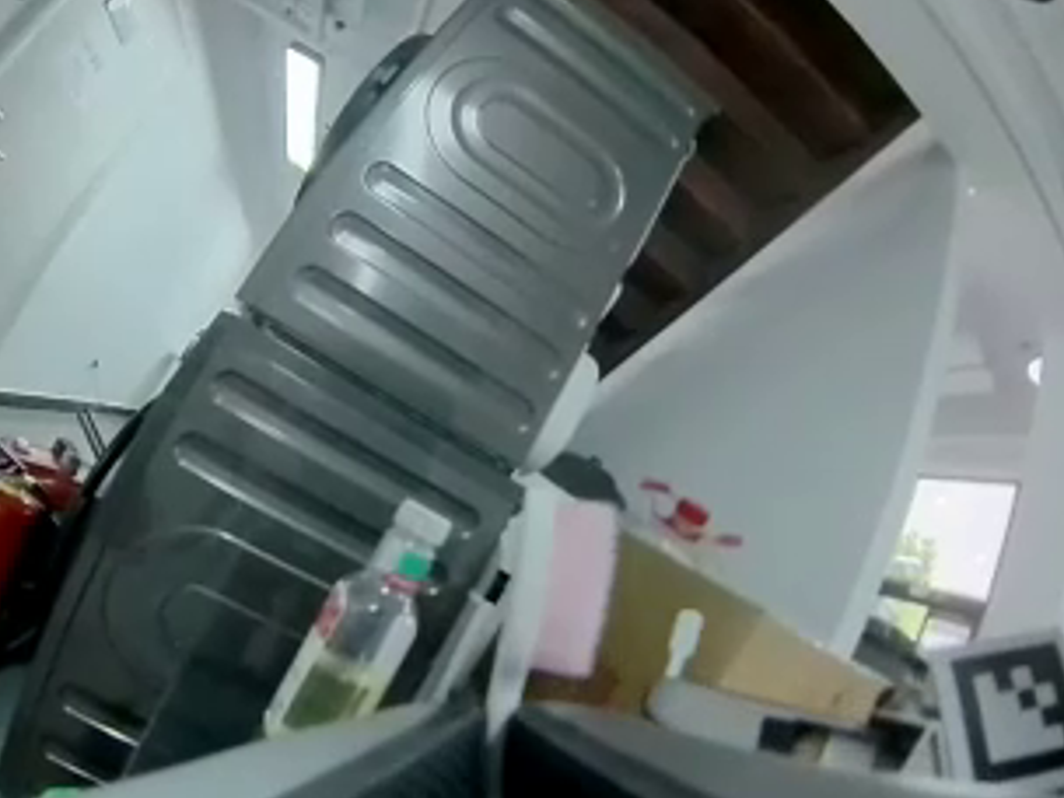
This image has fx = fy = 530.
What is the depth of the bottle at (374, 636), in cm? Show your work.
Actual size: about 6.8 cm
Endpoints: (322, 607), (405, 653)
Apparent size = sqrt((405 - 322)^2 + (653 - 607)^2) = 95 px
Depth = focal length * actual size / apparent size = 530 * 6.8 / 95 = 37.9 cm
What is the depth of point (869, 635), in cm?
111.1
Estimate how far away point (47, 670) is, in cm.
57.2
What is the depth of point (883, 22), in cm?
96.4
